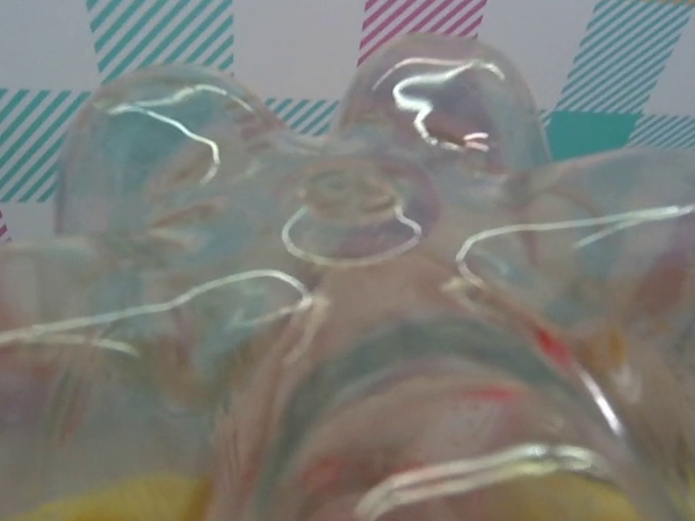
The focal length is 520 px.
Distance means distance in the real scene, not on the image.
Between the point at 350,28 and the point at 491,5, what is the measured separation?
10.2cm

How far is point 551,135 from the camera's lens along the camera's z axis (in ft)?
1.486

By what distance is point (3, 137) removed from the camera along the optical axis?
0.361 m

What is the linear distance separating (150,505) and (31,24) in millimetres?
352

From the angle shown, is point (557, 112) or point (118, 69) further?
point (557, 112)

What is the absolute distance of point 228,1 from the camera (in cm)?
33.8

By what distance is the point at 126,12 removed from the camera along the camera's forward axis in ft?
1.082

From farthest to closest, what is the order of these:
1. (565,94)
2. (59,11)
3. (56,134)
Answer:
(565,94), (56,134), (59,11)

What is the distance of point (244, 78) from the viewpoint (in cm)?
37.0

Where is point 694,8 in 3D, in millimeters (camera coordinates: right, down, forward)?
(268, -195, 404)

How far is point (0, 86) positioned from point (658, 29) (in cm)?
47.9

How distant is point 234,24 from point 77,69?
0.349 feet

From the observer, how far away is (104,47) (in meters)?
0.340

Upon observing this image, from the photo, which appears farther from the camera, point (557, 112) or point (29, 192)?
point (557, 112)

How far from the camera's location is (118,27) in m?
0.334

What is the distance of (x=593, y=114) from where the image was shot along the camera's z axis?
448 millimetres

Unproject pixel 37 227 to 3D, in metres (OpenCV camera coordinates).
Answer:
(-0.243, -0.026, 0.409)

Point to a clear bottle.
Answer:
(374, 296)
